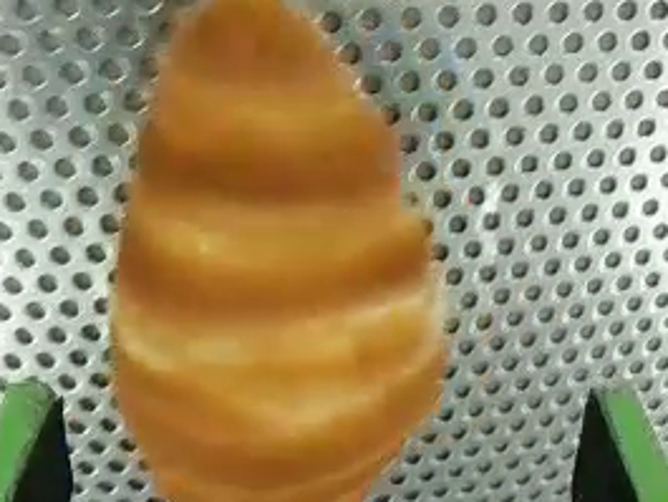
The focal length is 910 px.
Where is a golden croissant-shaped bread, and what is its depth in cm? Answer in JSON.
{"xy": [278, 339], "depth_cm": 15.9}
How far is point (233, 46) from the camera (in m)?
0.159
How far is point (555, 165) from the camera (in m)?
0.204
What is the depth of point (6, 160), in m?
0.186
